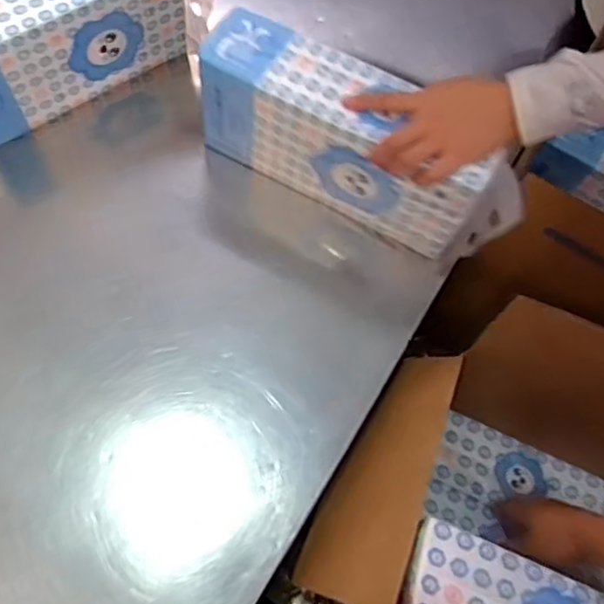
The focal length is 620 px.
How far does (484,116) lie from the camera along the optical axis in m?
0.567

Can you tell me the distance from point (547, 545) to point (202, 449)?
1.105 feet

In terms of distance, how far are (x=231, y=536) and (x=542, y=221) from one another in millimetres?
440

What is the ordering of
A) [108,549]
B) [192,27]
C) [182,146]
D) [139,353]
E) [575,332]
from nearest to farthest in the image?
[575,332] < [108,549] < [139,353] < [192,27] < [182,146]

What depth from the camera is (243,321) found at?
27.88 inches

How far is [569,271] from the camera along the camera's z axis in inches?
28.10

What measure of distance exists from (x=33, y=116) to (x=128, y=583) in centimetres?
53.9

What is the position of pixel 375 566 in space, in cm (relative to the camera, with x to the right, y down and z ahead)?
(6.3, 23.3, 60.9)

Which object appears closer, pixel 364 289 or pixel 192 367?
pixel 192 367

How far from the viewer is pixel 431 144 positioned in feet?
1.917

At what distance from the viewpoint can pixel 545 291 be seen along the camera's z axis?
769mm

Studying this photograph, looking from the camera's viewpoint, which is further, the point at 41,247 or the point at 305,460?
the point at 41,247

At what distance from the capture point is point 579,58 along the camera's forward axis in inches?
21.41

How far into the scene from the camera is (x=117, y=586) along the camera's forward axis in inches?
23.56

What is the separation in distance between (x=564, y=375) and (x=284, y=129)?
0.361m

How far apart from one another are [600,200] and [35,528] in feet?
2.512

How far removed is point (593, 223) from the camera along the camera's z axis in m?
0.614

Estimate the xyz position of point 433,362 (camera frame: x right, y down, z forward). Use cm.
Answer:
(14.0, 6.2, 70.7)

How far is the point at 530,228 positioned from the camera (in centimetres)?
68.6

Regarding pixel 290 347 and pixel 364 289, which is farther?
pixel 364 289

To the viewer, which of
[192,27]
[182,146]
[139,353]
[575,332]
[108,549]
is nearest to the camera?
[575,332]

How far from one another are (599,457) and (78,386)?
596 millimetres

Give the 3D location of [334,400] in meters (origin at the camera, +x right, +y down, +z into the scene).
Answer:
(0.032, 0.099, 0.675)
